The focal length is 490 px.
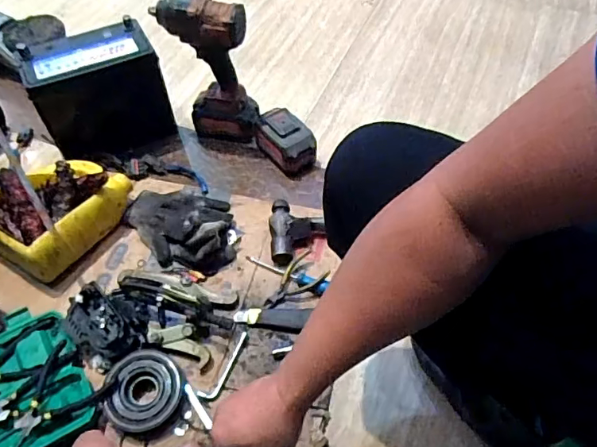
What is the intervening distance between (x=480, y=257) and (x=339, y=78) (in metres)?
0.930

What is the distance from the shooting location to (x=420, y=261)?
0.360m

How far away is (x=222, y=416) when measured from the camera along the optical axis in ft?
1.523

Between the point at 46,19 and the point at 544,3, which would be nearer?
the point at 46,19

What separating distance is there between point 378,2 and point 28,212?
1134 millimetres

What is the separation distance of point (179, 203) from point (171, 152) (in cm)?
17.9

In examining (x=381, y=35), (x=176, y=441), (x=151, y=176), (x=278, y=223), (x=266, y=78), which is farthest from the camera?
(x=381, y=35)

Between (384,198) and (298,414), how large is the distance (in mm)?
224

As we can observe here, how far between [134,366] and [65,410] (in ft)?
0.338

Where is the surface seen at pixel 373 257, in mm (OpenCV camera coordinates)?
(58, 27, 381)

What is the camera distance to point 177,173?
0.995m

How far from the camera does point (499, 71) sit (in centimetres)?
122.4

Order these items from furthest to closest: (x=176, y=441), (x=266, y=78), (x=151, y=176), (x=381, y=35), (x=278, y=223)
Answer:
(x=381, y=35)
(x=266, y=78)
(x=151, y=176)
(x=278, y=223)
(x=176, y=441)

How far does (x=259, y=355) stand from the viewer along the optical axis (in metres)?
0.755

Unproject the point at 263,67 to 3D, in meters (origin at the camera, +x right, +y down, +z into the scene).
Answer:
(-0.086, -0.387, 1.239)

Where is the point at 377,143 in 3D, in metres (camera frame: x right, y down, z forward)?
(0.080, -0.080, 0.495)

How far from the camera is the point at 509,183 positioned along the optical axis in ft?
1.022

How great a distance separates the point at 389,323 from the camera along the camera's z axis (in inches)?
15.23

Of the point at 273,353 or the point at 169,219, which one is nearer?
the point at 273,353

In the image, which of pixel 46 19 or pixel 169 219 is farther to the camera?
pixel 46 19

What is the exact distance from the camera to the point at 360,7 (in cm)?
143.6

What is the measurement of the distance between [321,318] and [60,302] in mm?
572

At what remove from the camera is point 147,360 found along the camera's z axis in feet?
2.315
